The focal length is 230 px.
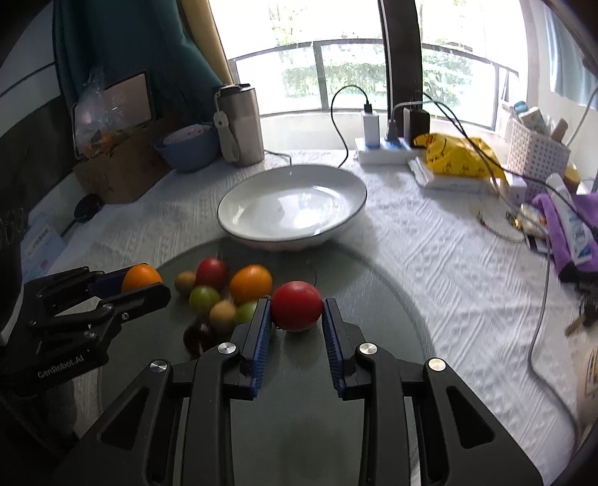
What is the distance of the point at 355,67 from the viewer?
1.371 metres

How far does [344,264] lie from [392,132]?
295mm

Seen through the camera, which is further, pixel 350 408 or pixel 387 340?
pixel 387 340

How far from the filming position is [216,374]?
2.49 inches

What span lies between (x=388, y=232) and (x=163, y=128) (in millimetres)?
539

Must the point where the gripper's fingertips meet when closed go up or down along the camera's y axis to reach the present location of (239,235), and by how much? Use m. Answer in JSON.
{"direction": "up", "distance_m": 0.045}

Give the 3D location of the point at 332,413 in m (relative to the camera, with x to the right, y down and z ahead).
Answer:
(0.024, 0.110, 0.118)

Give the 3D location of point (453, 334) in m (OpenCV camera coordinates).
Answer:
(0.124, 0.071, 0.139)

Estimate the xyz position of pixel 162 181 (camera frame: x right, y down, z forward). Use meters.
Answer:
(-0.312, -0.147, 0.457)

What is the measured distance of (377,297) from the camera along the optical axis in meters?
0.179

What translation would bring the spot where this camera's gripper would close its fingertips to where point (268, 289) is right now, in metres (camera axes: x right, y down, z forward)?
(-0.023, 0.000, 0.054)

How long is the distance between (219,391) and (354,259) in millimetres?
179

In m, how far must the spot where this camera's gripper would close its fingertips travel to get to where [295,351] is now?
0.051

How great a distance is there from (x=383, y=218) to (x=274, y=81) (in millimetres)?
1900

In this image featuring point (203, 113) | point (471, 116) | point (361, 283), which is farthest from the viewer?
point (471, 116)

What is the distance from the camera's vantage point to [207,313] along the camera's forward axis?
0.575ft

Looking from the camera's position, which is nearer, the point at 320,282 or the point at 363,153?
the point at 320,282

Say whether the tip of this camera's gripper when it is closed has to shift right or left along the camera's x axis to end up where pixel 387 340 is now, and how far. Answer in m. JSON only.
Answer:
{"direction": "right", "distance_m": 0.066}

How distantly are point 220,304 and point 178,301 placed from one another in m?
0.069

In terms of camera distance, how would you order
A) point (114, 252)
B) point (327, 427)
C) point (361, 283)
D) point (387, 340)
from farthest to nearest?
1. point (114, 252)
2. point (361, 283)
3. point (387, 340)
4. point (327, 427)

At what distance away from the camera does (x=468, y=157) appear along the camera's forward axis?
0.234 metres

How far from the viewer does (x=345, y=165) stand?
14.57 inches

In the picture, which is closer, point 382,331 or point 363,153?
point 382,331

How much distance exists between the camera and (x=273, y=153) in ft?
1.493

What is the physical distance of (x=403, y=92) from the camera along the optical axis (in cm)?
34.5

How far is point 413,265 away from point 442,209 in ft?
0.360

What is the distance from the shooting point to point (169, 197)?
385mm
